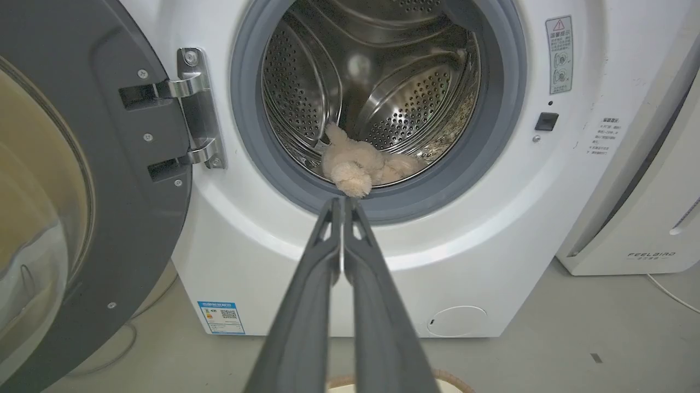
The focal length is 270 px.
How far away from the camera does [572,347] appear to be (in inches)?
21.82

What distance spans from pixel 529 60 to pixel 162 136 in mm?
392

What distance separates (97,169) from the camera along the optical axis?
23.0 cm

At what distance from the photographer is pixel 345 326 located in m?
0.51

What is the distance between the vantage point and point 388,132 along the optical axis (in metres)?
0.71

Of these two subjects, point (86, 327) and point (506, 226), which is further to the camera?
point (506, 226)

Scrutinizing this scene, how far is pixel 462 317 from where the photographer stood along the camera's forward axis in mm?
502

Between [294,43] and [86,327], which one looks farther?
[294,43]

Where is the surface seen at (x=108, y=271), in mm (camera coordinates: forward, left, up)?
(268, 245, -84)

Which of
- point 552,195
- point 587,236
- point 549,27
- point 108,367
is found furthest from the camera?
point 587,236

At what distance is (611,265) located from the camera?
2.221ft

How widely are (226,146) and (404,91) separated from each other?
48.1cm

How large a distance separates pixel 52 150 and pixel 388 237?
382mm

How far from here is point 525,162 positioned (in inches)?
13.65

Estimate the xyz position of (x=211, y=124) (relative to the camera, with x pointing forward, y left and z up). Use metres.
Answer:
(0.316, 0.160, 0.079)

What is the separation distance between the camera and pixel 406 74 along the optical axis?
2.106 feet

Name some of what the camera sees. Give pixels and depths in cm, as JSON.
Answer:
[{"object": "steel drum", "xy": [405, 104], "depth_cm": 68.2}]

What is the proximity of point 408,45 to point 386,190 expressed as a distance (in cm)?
37.2
